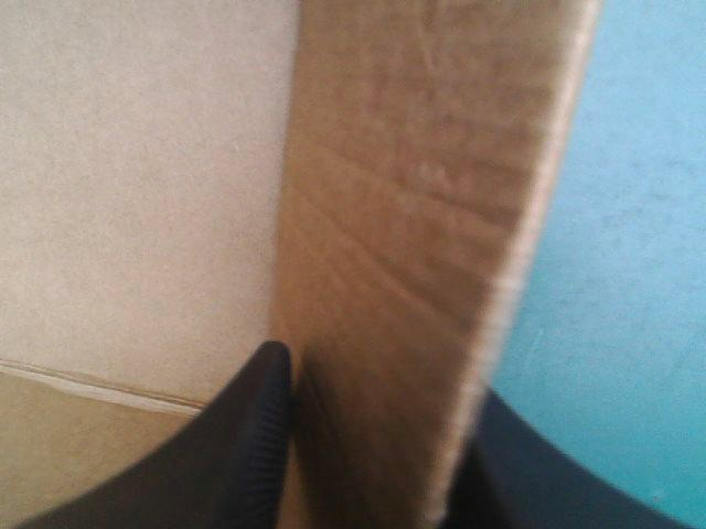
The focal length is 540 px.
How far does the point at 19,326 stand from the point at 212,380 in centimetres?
6.6

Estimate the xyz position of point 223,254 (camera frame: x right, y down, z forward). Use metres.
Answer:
(-0.040, 0.005, 0.169)

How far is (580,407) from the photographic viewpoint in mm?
171

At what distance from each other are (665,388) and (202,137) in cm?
15.8

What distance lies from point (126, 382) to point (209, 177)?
0.245 feet

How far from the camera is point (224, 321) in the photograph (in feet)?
0.57

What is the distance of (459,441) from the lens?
0.280 ft

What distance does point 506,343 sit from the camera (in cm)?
16.9

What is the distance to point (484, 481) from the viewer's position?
74mm

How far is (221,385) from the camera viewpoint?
17.8 centimetres

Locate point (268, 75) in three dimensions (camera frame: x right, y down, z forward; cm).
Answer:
(-2.4, -4.7, 15.7)

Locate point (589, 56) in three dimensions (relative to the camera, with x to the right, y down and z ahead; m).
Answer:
(0.065, -0.050, 0.151)

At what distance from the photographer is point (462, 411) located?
0.273 feet

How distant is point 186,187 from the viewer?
0.17m

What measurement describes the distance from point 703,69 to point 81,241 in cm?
18.7

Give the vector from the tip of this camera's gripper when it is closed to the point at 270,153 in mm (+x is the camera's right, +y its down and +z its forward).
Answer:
(-25, -57, 39)

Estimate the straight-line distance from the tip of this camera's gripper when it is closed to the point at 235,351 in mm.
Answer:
66

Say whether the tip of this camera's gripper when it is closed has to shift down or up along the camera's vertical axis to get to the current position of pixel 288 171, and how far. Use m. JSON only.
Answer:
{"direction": "up", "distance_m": 0.051}

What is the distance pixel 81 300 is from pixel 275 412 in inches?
4.20

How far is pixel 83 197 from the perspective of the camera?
17.0cm

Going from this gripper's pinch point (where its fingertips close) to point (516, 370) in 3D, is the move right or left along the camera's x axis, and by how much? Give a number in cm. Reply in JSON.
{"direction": "right", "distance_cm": 5.0}

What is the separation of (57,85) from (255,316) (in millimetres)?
91
